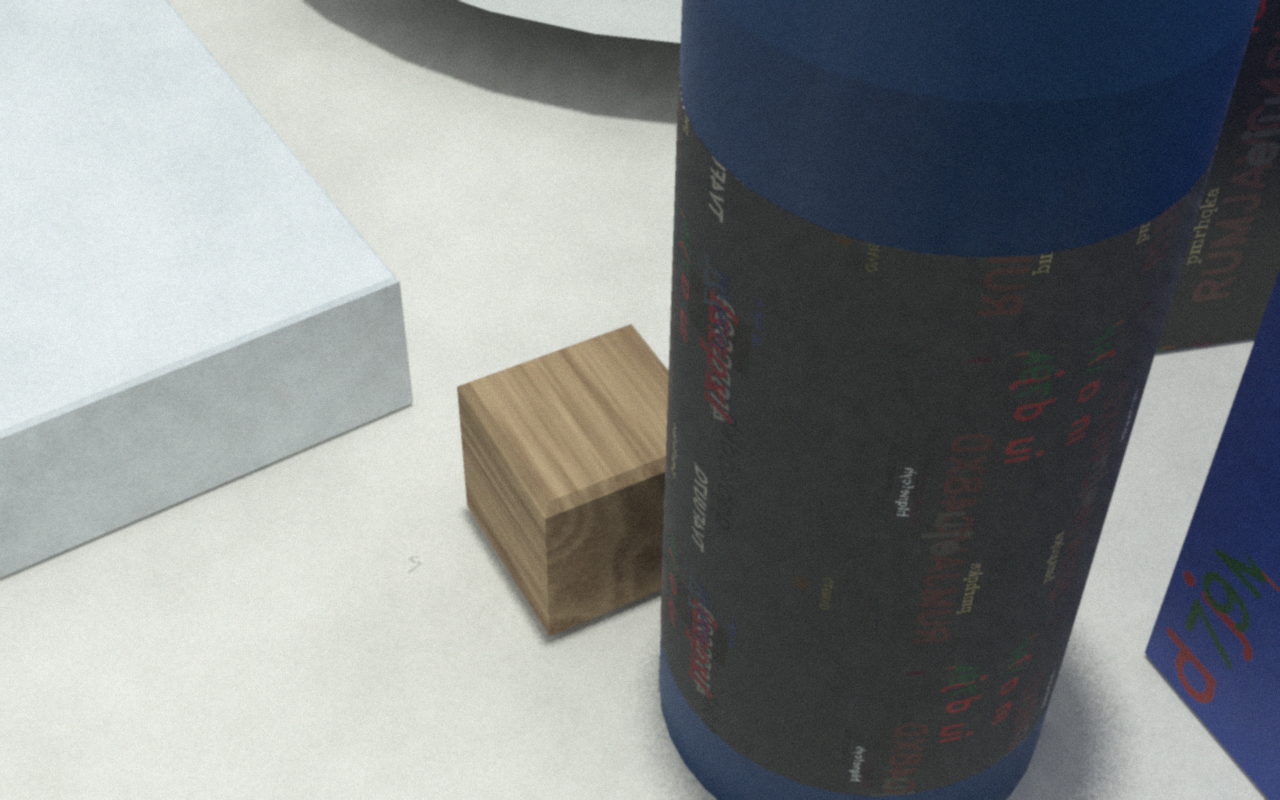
what is distance of the spot at x=1198, y=654 to the camera
[cm] Round it.
Answer:
26 centimetres
distance from camera to the block at x=572, y=473, in cm? Round it.
Answer:
25 centimetres
How far back from the lens is the spot at x=750, y=232, in cm? Round it.
Answer:
18 centimetres
how far away is the spot at x=1106, y=594 from the camera in this shot
[cm] Round it.
Answer:
28 centimetres
Please report the distance between the lens and the spot at x=176, y=222. [cm] Round it.
Answer:
29 centimetres
the depth at the spot at x=343, y=499, in cm? Round it.
Answer:
29 centimetres
Estimate the distance from the camera to the spot at x=181, y=371. [cm] Round it.
Answer:
27 centimetres
